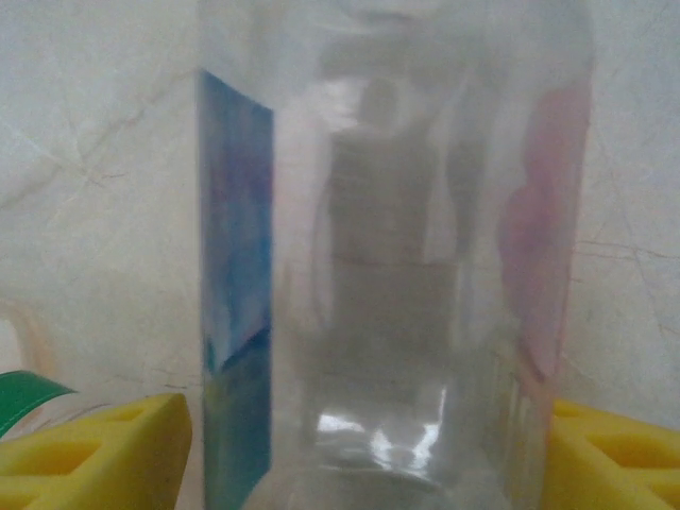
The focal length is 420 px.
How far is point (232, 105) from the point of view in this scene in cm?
11.0

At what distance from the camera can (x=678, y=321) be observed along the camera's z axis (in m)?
0.090

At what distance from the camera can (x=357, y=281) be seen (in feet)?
0.354

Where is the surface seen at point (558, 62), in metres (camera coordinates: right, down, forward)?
(0.048, -0.041, 0.088)

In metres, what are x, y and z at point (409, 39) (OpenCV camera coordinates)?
(0.017, -0.050, 0.095)

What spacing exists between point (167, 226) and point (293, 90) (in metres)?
0.053

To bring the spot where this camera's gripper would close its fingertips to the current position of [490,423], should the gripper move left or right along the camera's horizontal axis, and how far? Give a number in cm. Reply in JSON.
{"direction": "right", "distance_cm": 3.7}

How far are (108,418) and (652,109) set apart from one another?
0.123 metres

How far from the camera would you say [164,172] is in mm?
118

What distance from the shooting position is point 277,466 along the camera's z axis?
0.402 ft

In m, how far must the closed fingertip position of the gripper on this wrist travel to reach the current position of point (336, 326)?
0.025

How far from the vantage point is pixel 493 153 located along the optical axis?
0.310 ft

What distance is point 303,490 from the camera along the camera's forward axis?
12.2cm

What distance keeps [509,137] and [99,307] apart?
128mm

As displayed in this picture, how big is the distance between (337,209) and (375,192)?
11 mm

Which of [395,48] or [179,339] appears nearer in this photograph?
[395,48]

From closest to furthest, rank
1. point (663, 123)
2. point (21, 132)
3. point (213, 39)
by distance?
point (663, 123) → point (213, 39) → point (21, 132)

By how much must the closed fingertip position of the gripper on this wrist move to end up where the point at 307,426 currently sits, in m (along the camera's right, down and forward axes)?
(-0.009, 0.013, 0.026)

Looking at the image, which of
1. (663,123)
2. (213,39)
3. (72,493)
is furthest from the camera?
(213,39)

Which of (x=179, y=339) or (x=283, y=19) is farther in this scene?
(x=179, y=339)

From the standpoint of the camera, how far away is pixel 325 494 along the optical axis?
0.120 m

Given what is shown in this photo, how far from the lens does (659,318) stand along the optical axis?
0.090 metres

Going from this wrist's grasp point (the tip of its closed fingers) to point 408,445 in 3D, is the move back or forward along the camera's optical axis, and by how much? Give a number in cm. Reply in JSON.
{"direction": "forward", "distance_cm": 1.8}

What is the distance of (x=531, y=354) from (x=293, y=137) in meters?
0.079

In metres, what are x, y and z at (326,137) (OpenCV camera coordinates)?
(-0.002, -0.030, 0.104)

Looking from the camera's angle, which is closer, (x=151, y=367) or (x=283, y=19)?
(x=283, y=19)
